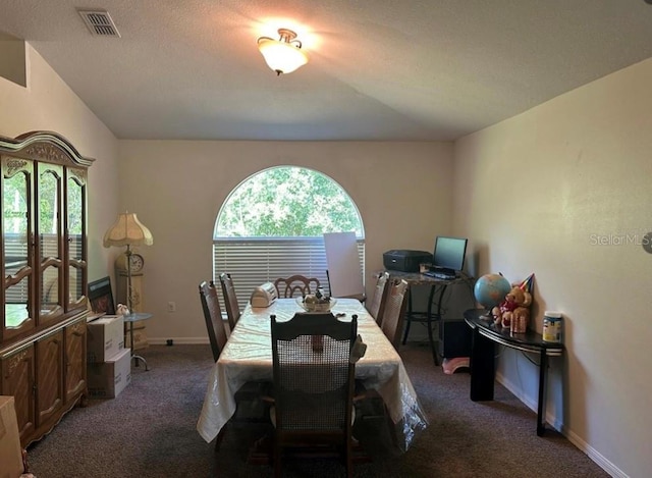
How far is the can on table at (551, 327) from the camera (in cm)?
308.6
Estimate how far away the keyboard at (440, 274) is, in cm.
462.1
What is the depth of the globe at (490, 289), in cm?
366.2
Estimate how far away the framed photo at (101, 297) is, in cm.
456.6
